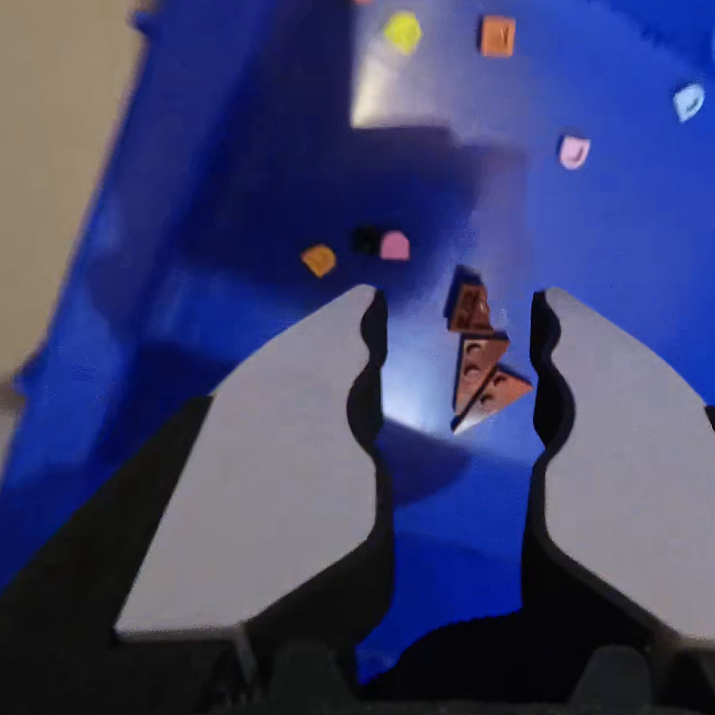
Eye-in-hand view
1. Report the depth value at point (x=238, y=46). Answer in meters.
0.106 m.
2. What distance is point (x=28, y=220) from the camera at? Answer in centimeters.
16.9 cm.
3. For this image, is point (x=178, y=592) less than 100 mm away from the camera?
Yes.
